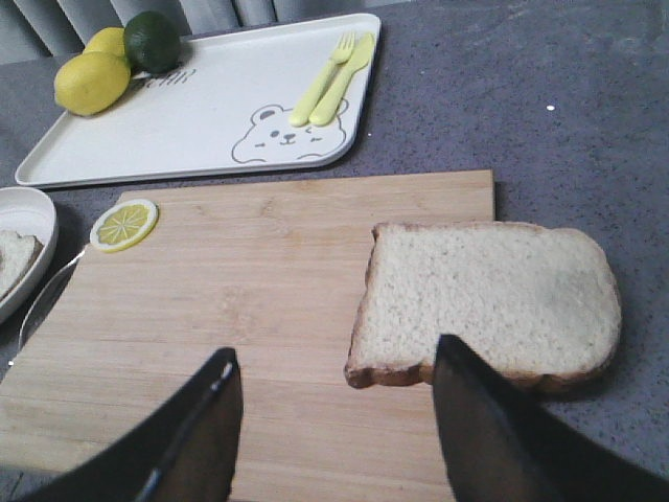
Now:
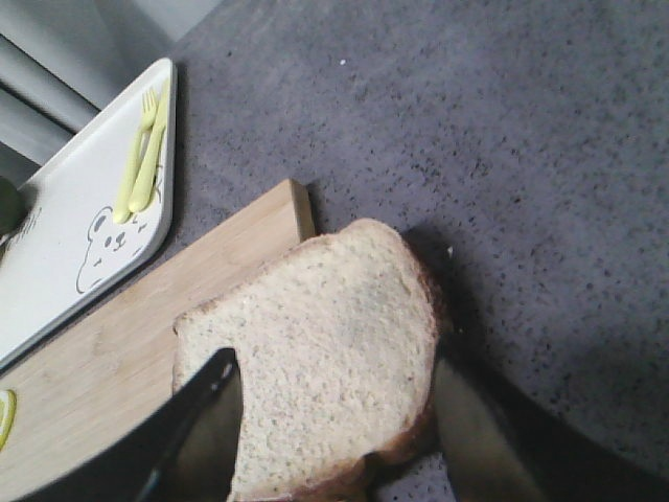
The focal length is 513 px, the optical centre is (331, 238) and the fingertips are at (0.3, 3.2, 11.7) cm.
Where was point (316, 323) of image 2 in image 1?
[516, 279]
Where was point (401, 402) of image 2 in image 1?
[582, 355]
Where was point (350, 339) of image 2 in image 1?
[546, 301]
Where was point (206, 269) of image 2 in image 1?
[392, 200]
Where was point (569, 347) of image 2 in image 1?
out of view
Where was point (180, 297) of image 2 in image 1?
[362, 209]
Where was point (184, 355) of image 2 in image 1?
[383, 251]
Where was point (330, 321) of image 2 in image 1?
[530, 283]
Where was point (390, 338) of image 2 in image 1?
[581, 314]
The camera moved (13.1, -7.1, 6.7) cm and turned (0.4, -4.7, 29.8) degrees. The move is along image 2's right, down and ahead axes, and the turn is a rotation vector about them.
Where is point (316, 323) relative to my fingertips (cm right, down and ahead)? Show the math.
In image 1: (516, 279)
Lens distortion: small
Corrected for the turn = (516, 279) rotated by (-0.4, 4.7, -29.8) degrees = (560, 172)
Parallax in x = 560 - 316 = 244 px
Pixels from centre = 560 - 331 = 229 px
Depth = (focal length * move right - pixels from centre * move ahead) / parallax = (513 * 13.1 - 229 * 6.7) / 244 = (6720.3 - 1534.3) / 244 = 5186 / 244 = 21.3 cm
Right of the camera = (x - centre x) * depth / focal length = (316 - 331) * 21.3 / 513 = -0.6 cm
Down from the camera = (y - centre y) * depth / focal length = (323 - 238) * 21.3 / 513 = 3.5 cm
From the fingertips = (right, down, depth) - fingertips = (-0.6, 3.5, 21.3) - (0.3, 3.2, 11.7) = (-0.9, 0.3, 9.6) cm
Is that point where the fingertips would close? no
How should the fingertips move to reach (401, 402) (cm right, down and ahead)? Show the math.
In image 1: (582, 355)
Lens distortion: small
Corrected for the turn = (582, 355) rotated by (-0.4, 4.7, -29.8) degrees = (663, 206)
Parallax in x = 663 - 401 = 262 px
Pixels from centre = 663 - 331 = 332 px
Depth = (focal length * move right - pixels from centre * move ahead) / parallax = (513 * 13.1 - 332 * 6.7) / 262 = (6720.3 - 2224.4) / 262 = 4495.9 / 262 = 17.2 cm
Right of the camera = (x - centre x) * depth / focal length = (401 - 331) * 17.2 / 513 = 2.3 cm
Down from the camera = (y - centre y) * depth / focal length = (402 - 238) * 17.2 / 513 = 5.5 cm
From the fingertips = (right, down, depth) - fingertips = (2.3, 5.5, 17.2) - (0.3, 3.2, 11.7) = (2.0, 2.3, 5.5) cm
Is that point where the fingertips would close? no
